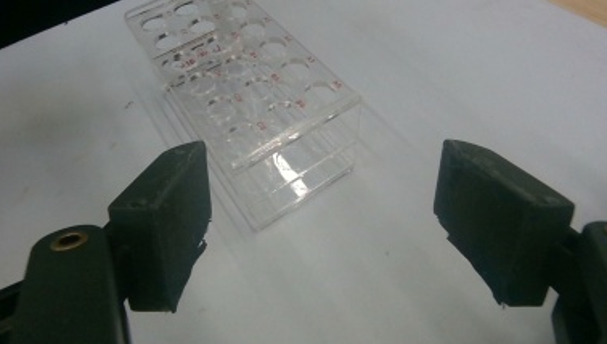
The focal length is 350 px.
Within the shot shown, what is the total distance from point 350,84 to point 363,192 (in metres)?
0.099

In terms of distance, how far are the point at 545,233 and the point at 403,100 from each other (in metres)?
0.214

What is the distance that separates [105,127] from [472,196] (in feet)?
0.901

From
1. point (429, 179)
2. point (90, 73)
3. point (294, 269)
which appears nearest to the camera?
point (294, 269)

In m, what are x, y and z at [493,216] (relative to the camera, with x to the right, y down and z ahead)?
(0.043, 0.010, 0.079)

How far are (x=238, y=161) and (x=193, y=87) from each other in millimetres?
64

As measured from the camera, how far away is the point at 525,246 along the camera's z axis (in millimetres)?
72

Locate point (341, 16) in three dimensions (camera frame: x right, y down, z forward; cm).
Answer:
(3.6, -14.7, 32.9)

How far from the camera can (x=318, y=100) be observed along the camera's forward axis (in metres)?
0.182

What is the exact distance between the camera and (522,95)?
0.267 meters

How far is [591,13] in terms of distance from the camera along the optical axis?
1.127 ft

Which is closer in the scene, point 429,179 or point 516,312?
point 516,312

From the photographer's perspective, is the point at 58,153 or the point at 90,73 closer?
the point at 58,153

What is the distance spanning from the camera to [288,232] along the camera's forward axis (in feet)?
0.722

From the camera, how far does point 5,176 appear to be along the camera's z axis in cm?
25.2

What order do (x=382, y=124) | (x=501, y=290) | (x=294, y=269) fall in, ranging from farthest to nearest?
(x=382, y=124)
(x=294, y=269)
(x=501, y=290)

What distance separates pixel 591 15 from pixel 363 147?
28.9 cm

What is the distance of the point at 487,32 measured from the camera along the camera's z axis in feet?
1.005

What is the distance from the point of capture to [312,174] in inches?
9.46

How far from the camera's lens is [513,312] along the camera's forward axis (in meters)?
0.189

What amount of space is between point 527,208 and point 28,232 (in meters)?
0.279

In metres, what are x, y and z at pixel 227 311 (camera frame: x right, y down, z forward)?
(-0.043, 0.078, 0.197)

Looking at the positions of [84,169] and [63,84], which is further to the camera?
[63,84]
